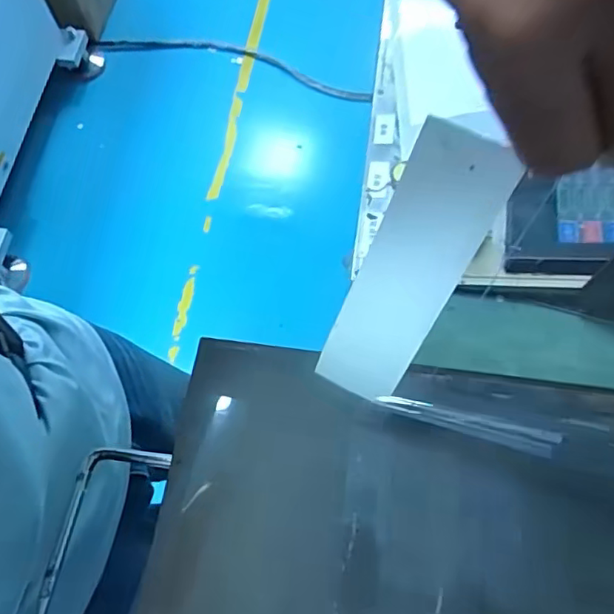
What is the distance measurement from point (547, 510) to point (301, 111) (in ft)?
5.25

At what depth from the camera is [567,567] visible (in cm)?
27.6

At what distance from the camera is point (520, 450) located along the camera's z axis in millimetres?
297

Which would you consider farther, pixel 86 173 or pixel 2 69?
pixel 86 173

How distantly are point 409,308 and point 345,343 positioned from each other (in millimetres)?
40

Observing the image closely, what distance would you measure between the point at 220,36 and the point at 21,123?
0.67 meters

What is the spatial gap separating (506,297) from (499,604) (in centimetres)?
27.4

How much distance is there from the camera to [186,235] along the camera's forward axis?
161.1 centimetres

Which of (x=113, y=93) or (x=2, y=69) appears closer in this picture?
(x=2, y=69)

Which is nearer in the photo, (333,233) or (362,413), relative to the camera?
(362,413)

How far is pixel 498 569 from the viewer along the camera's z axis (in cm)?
28.4

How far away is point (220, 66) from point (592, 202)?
1545mm

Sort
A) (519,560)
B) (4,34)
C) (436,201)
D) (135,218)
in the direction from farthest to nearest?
(135,218), (4,34), (519,560), (436,201)

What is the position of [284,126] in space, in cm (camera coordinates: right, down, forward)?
(-6.9, -55.0, 170.0)

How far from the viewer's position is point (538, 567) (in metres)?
0.28

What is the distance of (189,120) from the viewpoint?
5.696 ft

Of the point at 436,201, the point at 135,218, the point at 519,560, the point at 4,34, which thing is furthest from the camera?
the point at 135,218

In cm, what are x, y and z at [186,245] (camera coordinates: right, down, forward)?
(-34.8, -17.9, 161.1)

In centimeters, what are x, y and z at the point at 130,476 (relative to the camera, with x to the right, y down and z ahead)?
(-15.9, 15.2, 50.1)

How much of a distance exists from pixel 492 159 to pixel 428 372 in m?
0.16

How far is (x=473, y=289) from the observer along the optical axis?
1.604 ft

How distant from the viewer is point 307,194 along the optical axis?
1.63 m

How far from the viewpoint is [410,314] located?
0.816 ft
